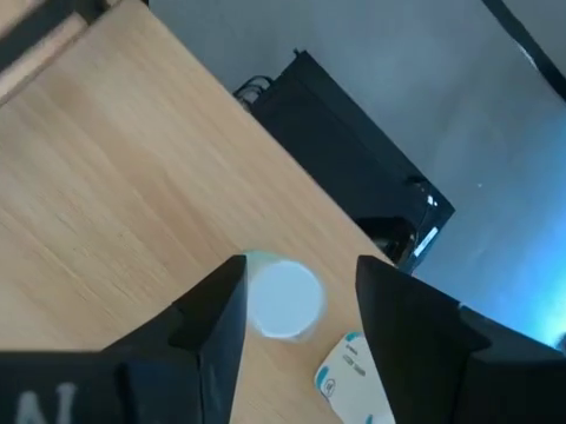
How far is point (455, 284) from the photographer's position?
4.304ft

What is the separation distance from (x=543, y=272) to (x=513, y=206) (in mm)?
268

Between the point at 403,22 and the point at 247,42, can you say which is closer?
the point at 247,42

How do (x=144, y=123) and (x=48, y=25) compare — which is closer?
(x=48, y=25)

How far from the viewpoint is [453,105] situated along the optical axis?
132.6cm

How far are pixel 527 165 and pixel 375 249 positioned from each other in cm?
148.0

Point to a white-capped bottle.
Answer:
(283,298)

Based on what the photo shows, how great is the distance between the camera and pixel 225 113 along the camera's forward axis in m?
0.178

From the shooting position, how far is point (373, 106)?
124.0 centimetres

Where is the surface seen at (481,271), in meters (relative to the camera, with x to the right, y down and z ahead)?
(0.680, 0.205, 1.341)

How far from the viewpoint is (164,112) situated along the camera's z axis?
171 millimetres

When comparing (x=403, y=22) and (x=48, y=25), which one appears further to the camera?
(x=403, y=22)

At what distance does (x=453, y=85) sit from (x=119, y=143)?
139.4 cm

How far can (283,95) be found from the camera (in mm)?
644

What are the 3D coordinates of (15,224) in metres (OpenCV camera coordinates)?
(-0.114, 0.005, 0.155)

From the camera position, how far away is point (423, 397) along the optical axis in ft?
0.233

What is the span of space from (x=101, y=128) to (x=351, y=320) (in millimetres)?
153

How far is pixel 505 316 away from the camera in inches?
53.75
